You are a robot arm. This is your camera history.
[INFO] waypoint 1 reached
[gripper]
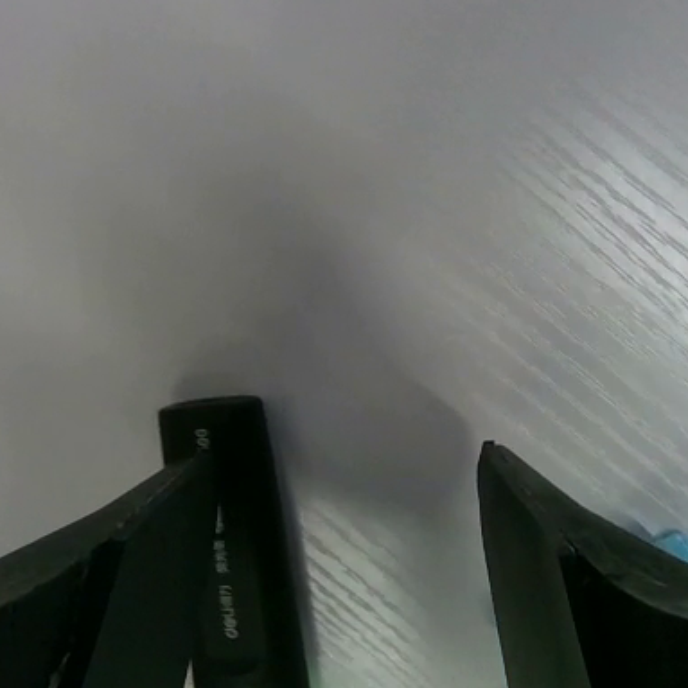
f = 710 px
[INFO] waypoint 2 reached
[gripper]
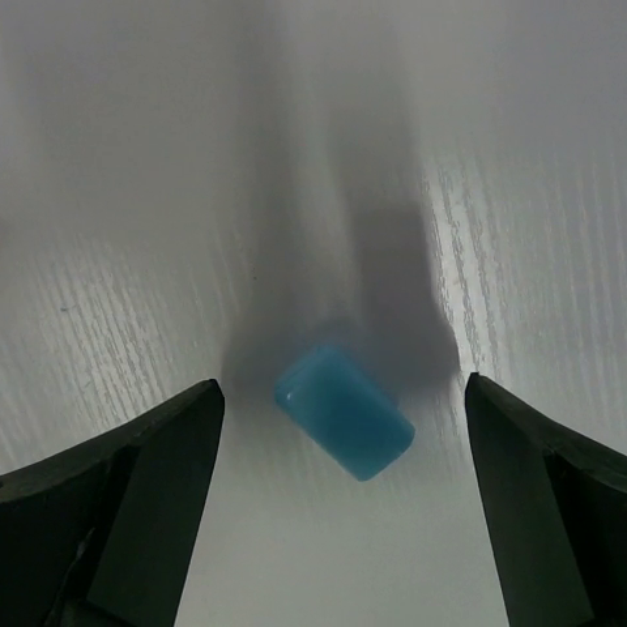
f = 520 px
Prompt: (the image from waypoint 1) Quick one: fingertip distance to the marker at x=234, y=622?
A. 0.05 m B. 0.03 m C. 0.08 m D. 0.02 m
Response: A

